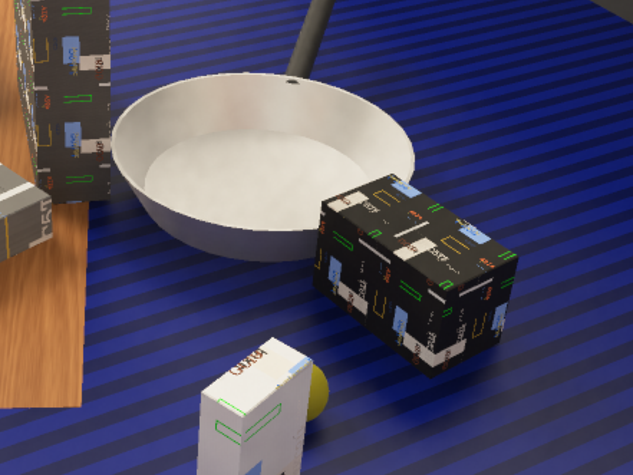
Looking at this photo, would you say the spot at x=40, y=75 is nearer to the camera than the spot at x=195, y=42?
Yes.
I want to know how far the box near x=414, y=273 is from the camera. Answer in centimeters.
79.7
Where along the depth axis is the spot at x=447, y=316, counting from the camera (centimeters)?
79.3
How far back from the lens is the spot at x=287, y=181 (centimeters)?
99.7
